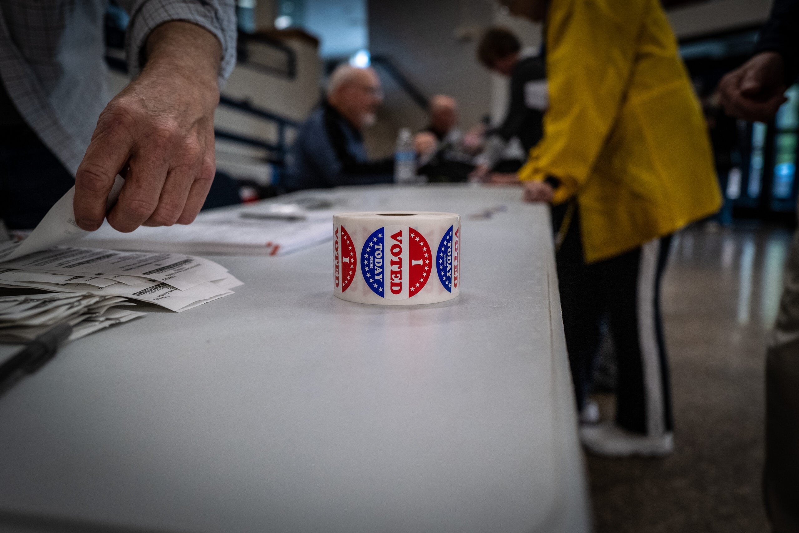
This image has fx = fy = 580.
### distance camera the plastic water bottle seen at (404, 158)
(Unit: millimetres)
about 1945 mm

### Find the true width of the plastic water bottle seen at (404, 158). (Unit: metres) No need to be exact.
about 0.07 m

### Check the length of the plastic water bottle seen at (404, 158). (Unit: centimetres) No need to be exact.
about 19 cm

